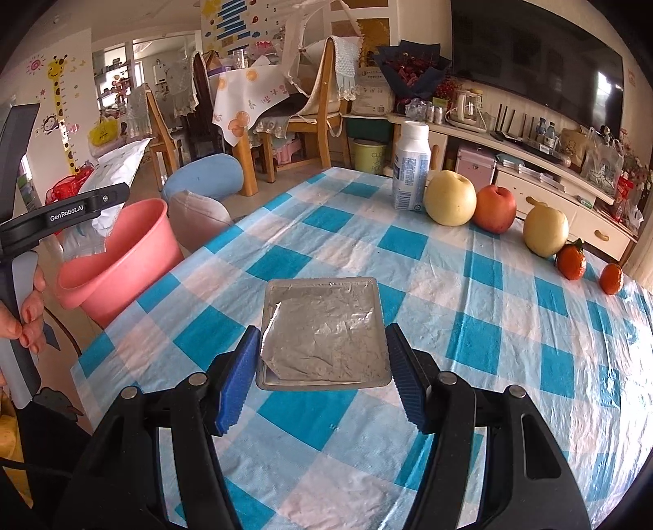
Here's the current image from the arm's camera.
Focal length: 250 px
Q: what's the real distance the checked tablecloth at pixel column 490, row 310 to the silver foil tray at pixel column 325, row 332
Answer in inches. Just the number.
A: 8.1
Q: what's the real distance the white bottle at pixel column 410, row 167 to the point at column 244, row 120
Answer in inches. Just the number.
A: 45.3
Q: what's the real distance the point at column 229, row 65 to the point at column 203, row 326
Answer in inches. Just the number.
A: 58.1
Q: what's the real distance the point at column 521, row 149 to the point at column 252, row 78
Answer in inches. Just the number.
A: 58.7
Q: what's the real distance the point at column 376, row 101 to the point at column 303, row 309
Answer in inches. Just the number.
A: 61.6
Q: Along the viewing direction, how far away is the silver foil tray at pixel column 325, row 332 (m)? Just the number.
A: 0.115
